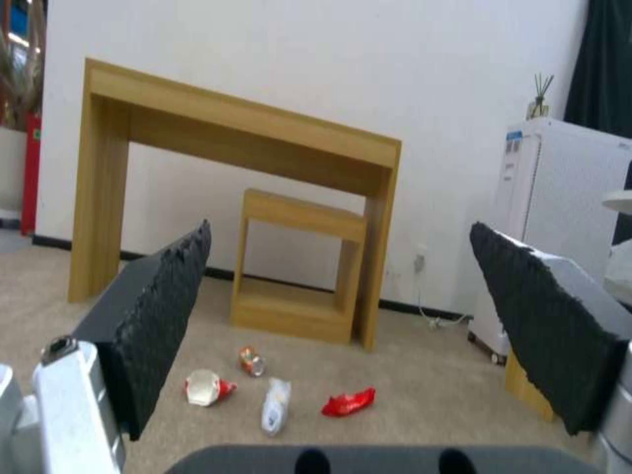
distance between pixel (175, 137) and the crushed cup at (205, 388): 3.5ft
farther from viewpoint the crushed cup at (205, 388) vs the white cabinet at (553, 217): the white cabinet
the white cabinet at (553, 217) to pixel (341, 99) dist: 4.2ft
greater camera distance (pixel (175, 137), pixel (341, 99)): pixel (341, 99)
